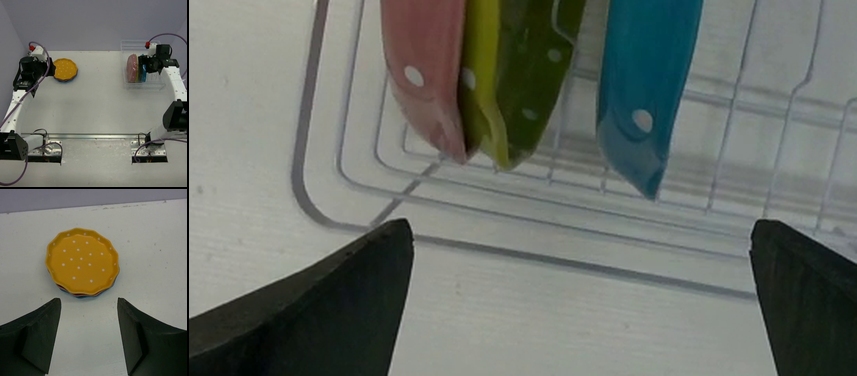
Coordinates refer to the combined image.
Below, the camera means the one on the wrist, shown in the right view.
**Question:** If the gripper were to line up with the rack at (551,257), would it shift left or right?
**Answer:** Left

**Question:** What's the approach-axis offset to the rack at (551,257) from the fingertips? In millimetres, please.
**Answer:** 105 millimetres

